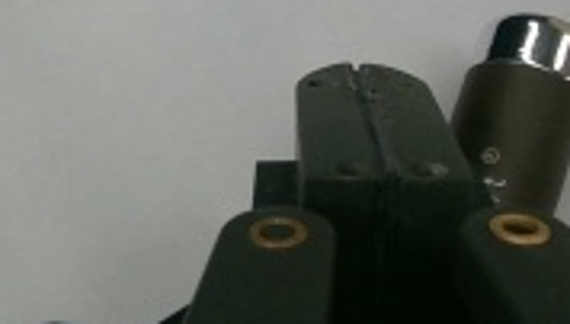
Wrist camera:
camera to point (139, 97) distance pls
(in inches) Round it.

Approx. 6 inches.

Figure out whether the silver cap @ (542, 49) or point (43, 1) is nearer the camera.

The silver cap @ (542, 49).

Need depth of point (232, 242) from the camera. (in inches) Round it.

Approx. 3 inches.

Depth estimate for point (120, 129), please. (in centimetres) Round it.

Approx. 14 centimetres.

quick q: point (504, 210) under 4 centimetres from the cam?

No.

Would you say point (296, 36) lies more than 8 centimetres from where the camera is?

Yes.

